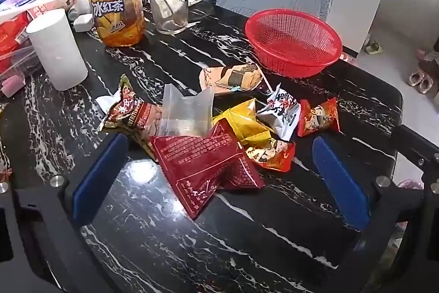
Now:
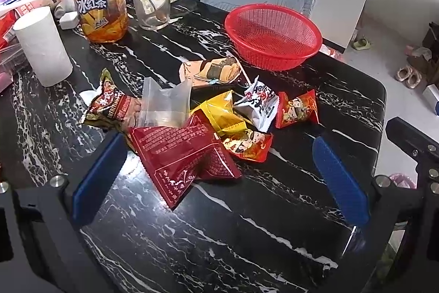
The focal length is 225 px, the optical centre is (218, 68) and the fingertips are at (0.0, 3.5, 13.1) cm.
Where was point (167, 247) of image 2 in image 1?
[188, 257]
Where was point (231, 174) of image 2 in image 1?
[254, 184]
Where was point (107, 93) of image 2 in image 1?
[126, 101]
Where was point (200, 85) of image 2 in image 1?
[222, 93]
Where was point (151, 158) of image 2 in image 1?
[174, 168]
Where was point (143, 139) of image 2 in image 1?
[165, 149]
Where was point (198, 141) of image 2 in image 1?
[222, 151]
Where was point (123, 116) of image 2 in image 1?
[144, 124]
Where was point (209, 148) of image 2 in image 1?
[234, 158]
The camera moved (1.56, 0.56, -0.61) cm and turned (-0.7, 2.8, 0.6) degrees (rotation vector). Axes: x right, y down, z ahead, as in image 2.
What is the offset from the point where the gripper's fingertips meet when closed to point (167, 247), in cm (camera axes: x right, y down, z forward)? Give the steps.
Match in image 1: (188, 257)
Lens distortion: too large to triangulate
Depth ≈ 17.8 cm
Right of the camera ≈ -5.4 cm
Down from the camera ≈ 18.9 cm
Offset = (right, down, depth) - fingertips = (-5.4, 18.9, 17.8) - (0.0, 3.5, 13.1) = (-5.4, 15.4, 4.7) cm
Would closing now pinch that exact spot? no
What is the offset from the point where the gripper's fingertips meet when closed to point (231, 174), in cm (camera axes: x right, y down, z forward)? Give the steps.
Match in image 1: (254, 184)
Lens distortion: too large to triangulate
Depth ≈ 22.7 cm
Right of the camera ≈ 1.4 cm
Down from the camera ≈ 11.6 cm
Offset = (right, down, depth) - fingertips = (1.4, 11.6, 22.7) - (0.0, 3.5, 13.1) = (1.4, 8.1, 9.6) cm
Would closing now pinch that exact spot? no
